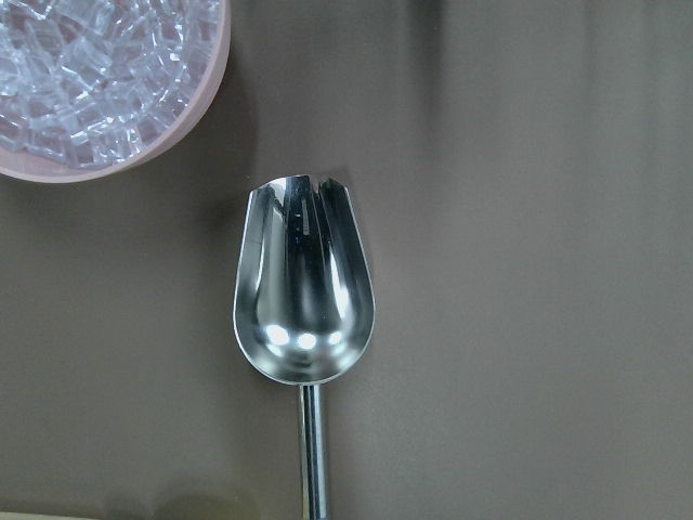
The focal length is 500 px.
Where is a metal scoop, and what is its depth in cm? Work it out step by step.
Location: (304, 308)
Opposite edges: (238, 341), (362, 352)
Apparent span = sqrt((362 - 238)^2 + (352 - 341)^2) = 124 px
True span: about 8.4 cm
Depth = focal length * true span / apparent span = 500 * 8.4 / 124 = 33.9 cm
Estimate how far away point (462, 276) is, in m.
0.374
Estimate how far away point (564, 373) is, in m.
0.378
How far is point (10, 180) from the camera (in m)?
0.381
